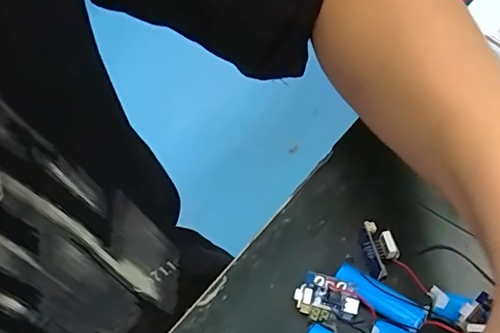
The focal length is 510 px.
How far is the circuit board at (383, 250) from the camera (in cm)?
27.4
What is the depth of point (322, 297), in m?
0.26
